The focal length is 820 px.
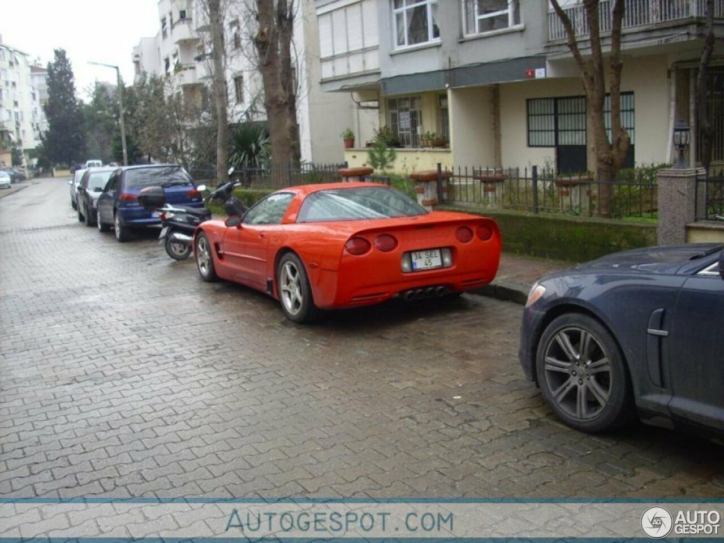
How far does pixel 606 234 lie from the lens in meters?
9.79

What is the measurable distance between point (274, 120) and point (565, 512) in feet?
54.9

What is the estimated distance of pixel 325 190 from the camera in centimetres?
889

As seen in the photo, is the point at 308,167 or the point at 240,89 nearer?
the point at 308,167

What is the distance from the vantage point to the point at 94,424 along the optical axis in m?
5.66

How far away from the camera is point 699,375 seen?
4242 millimetres

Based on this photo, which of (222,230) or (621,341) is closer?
(621,341)

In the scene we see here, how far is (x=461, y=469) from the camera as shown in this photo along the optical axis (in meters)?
4.55

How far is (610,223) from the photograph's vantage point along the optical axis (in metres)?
9.77

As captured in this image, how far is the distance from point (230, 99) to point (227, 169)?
750 inches

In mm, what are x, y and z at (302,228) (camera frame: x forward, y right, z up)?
(8219, -600, 429)

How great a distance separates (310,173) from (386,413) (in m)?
12.0

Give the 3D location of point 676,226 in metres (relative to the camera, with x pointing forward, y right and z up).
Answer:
(8.76, 3.37, 0.48)

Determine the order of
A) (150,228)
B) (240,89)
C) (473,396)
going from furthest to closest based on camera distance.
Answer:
(240,89)
(150,228)
(473,396)

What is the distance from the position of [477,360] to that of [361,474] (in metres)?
2.45

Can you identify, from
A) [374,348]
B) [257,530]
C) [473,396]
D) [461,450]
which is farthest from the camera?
[374,348]

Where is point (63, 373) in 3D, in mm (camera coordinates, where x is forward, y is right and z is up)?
(7094, -2594, -881)

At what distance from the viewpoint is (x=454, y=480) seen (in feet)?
14.5

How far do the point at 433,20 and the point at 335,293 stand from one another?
57.9 feet

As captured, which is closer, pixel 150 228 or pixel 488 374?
pixel 488 374

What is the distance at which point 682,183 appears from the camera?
859cm

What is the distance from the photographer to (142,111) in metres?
36.0

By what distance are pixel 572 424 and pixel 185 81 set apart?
50.3 m
